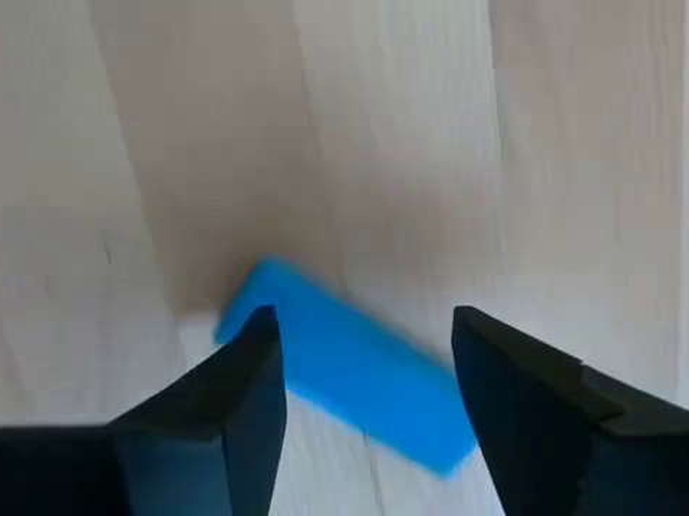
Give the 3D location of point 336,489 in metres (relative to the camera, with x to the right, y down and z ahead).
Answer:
(-0.003, 0.072, 0.145)

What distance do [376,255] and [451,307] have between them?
26 mm

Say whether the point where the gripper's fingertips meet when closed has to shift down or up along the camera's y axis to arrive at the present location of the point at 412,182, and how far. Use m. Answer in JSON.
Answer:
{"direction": "up", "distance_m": 0.039}

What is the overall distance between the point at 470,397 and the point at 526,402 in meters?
0.024

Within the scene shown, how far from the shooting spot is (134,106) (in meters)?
0.115

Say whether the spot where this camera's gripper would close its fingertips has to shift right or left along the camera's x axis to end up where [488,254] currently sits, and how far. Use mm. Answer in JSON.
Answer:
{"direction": "right", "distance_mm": 34}

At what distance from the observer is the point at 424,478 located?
14.7cm

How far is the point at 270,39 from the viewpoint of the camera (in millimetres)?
114

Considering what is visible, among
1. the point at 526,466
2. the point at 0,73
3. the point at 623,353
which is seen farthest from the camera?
the point at 623,353

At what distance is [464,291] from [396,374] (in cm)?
3.0

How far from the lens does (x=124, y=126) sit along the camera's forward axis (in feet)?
0.382

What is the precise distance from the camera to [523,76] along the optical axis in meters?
0.121

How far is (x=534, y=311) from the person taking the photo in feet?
0.446

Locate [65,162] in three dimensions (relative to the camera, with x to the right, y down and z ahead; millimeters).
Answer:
(-72, -25, 117)

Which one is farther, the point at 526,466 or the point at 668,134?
the point at 668,134

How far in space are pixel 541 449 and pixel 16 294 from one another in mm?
133

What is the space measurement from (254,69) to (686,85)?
11.1 centimetres

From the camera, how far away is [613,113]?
0.408 feet

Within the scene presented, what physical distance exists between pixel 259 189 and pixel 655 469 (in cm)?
10.0

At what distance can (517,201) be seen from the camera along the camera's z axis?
128 millimetres

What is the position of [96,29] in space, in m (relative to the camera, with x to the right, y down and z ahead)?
(-0.060, -0.056, 0.111)

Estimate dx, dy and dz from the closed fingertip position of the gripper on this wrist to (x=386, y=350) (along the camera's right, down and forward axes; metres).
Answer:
(0.006, 0.006, 0.019)

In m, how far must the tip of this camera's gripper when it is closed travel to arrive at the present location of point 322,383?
0.026

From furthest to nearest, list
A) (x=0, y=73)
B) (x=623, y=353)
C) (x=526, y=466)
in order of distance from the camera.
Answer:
(x=623, y=353) > (x=0, y=73) > (x=526, y=466)

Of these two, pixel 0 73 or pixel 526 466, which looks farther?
pixel 0 73

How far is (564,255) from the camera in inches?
5.22
